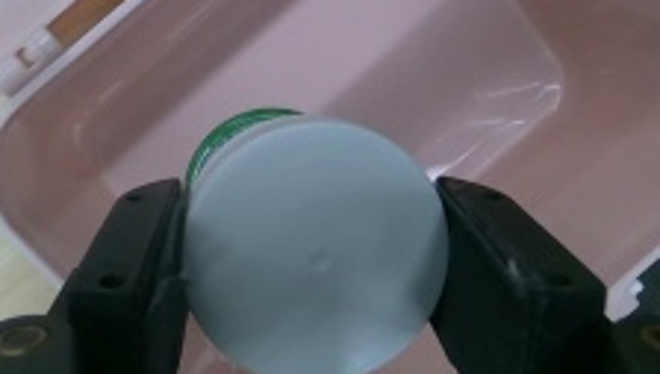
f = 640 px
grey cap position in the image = [313, 248]
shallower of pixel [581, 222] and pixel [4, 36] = Pixel [4, 36]
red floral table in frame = No
